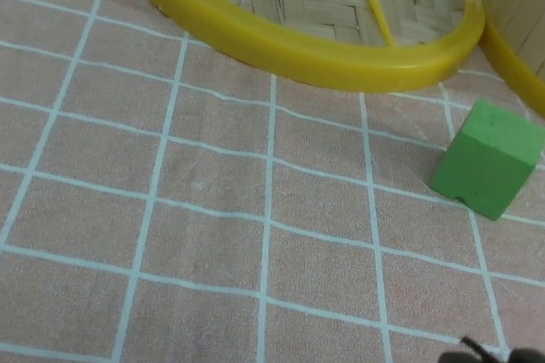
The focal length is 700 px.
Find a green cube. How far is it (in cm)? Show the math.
Pixel: (486, 158)
Edge pixels: (465, 204), (514, 113)
Apparent span = sqrt((514 - 465)^2 + (204 - 113)^2) = 103 px
Physical span ≈ 4.7 cm
Distance from the camera = focal length * physical span / apparent span = 700 * 4.7 / 103 = 31.9 cm
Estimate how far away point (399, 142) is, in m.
0.351
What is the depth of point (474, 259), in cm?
30.5
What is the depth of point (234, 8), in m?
0.360
